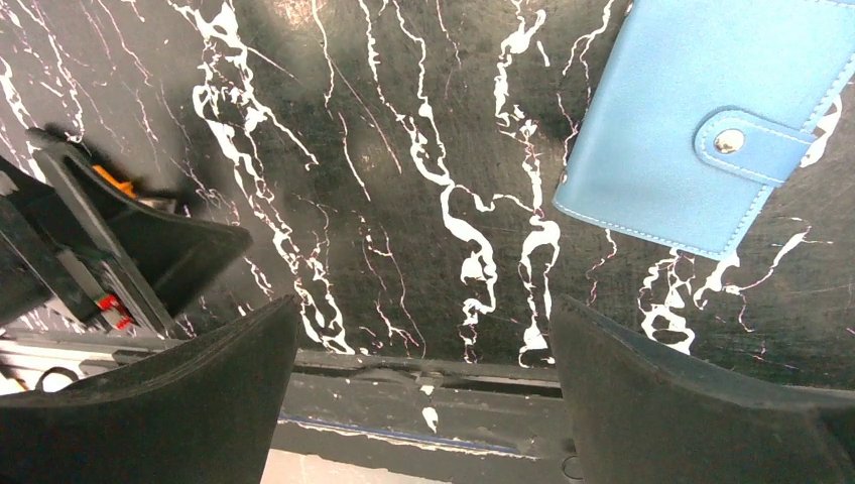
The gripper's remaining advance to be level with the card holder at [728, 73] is 2.7 in.
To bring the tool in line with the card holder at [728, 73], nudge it right.
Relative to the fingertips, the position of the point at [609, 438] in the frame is lower.
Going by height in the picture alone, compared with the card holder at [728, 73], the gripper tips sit lower.
